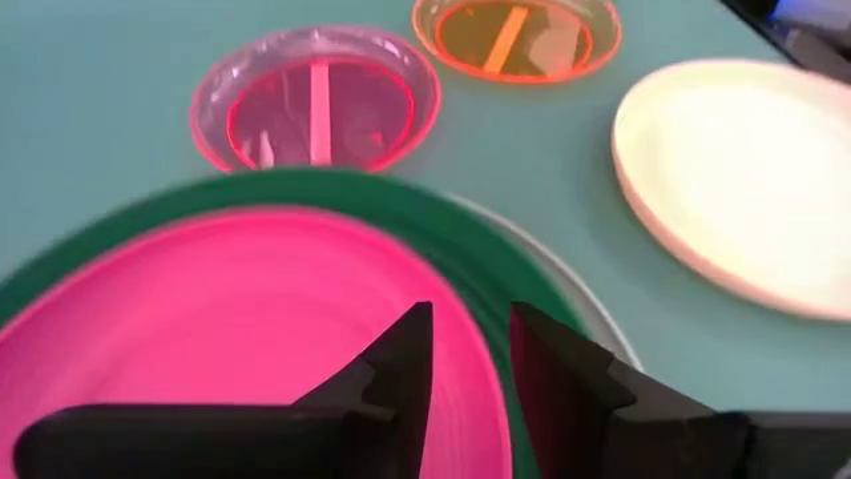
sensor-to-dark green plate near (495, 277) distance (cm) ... 18.0
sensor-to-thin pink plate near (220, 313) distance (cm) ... 17.2
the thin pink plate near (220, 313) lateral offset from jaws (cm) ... 9.4 to the left
